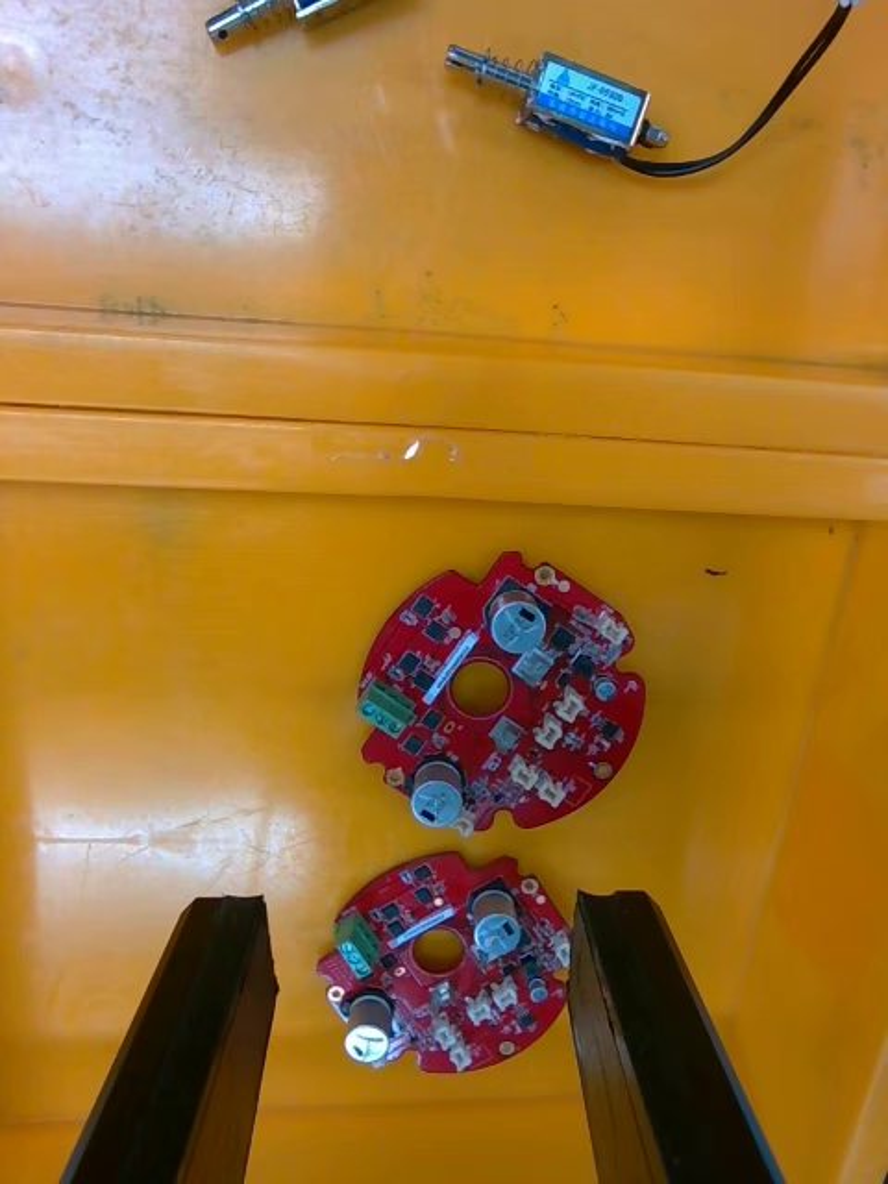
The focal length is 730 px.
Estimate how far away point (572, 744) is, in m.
0.238
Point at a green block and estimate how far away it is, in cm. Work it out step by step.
Position in the image: (387, 709)
Edge pixels: (365, 694), (409, 724)
Apparent size = sqrt((409 - 365)^2 + (724 - 694)^2) = 53 px
Real size ≈ 1.7 cm
Distance = focal length * real size / apparent size = 730 * 1.7 / 53 = 23.4 cm
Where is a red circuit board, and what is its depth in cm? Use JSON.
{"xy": [393, 907], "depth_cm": 26.4}
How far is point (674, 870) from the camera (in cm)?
27.6
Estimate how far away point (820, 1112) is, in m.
0.254
